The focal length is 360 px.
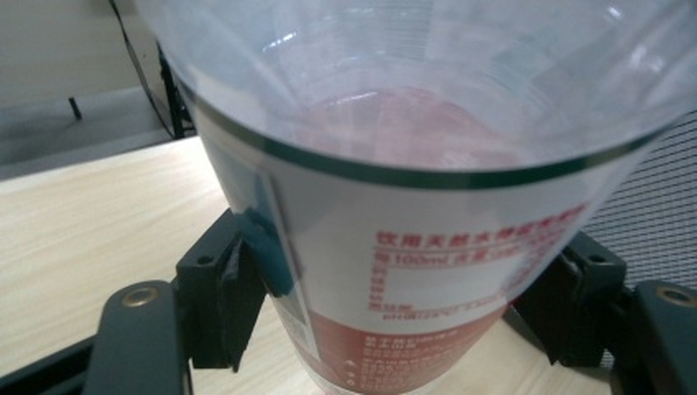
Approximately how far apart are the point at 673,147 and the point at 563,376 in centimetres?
16.1

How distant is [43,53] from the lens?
1.121 m

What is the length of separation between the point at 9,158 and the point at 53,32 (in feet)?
1.796

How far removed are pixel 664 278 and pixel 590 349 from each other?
0.545 ft

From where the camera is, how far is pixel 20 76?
1.128 m

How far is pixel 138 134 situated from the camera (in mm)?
1528

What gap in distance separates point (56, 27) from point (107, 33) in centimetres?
13.0

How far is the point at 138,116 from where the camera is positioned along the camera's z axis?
162.8 centimetres

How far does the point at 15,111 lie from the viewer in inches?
60.53

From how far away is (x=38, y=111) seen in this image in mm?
1559

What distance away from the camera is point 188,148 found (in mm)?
378

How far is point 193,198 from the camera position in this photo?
1.053 feet

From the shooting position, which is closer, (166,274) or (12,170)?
(166,274)

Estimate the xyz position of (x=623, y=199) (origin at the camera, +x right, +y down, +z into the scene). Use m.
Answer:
(0.142, 0.001, 0.183)

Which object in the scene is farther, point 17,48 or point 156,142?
point 156,142

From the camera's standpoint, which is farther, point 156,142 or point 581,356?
point 156,142

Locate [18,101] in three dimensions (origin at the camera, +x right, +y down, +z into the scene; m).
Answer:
(-1.084, -0.316, 1.164)
